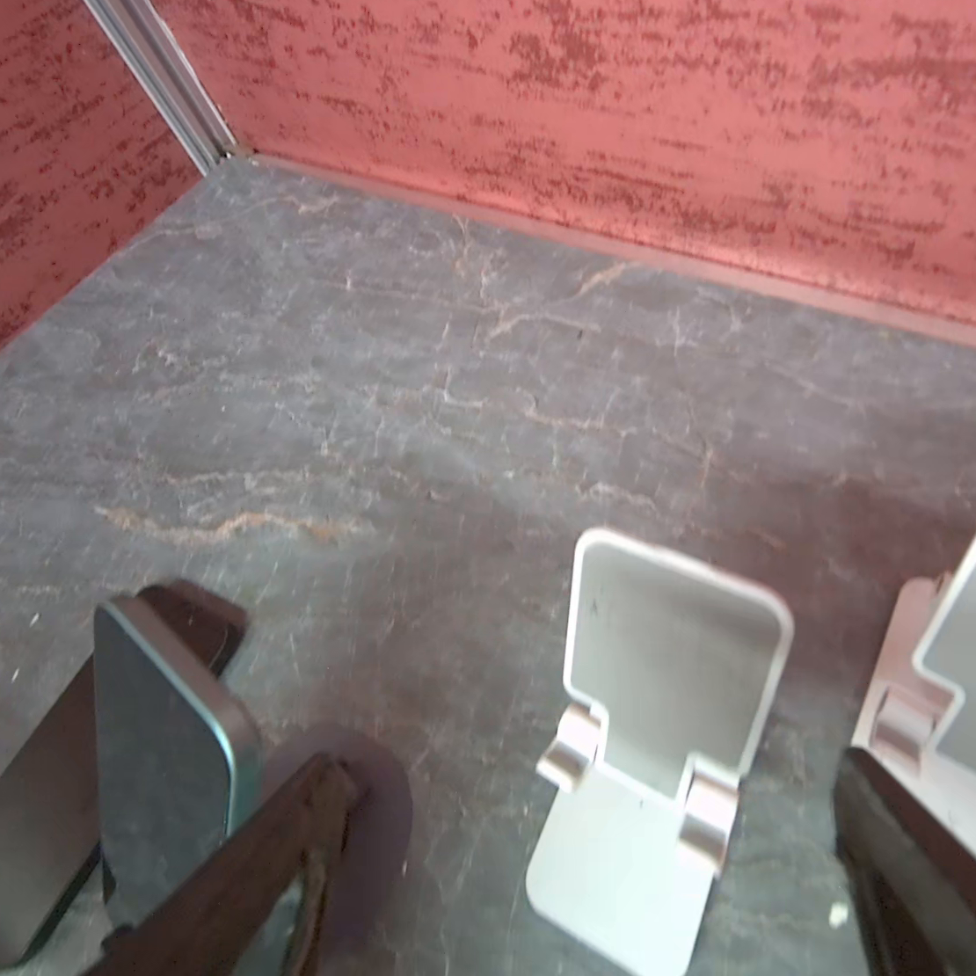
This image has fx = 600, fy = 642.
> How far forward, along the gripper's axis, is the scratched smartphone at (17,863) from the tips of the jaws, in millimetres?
About 100 millimetres.
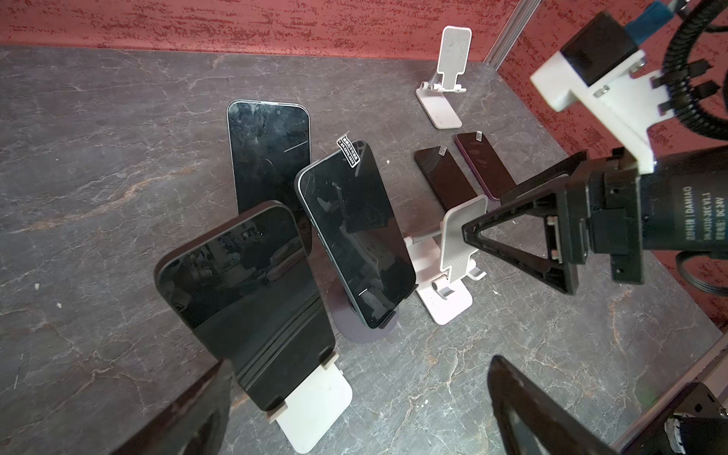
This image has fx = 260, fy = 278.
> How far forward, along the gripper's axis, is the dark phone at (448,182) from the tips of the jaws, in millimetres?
About 354 millimetres.
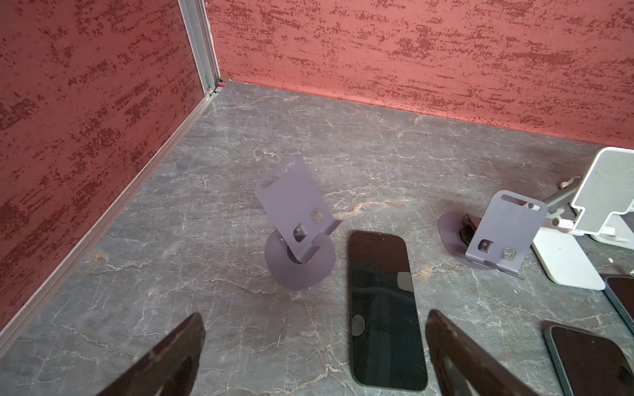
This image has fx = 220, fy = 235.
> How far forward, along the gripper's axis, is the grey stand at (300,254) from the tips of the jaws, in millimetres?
About 104 millimetres.
